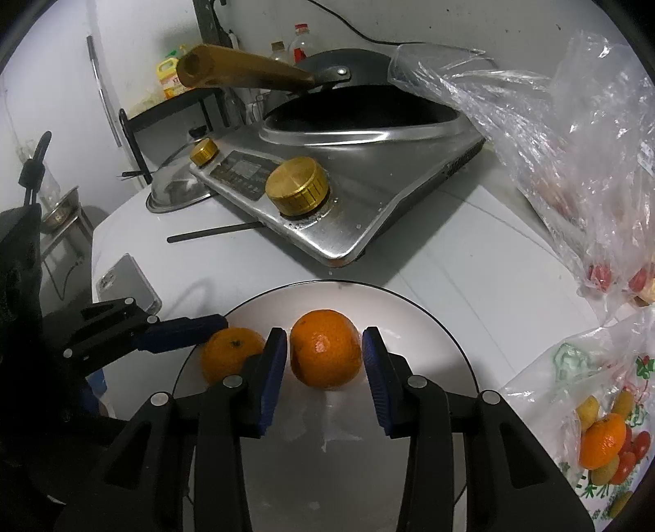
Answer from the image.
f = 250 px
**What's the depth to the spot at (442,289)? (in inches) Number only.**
7.3

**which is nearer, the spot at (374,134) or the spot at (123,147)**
spot at (374,134)

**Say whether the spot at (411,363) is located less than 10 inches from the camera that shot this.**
yes

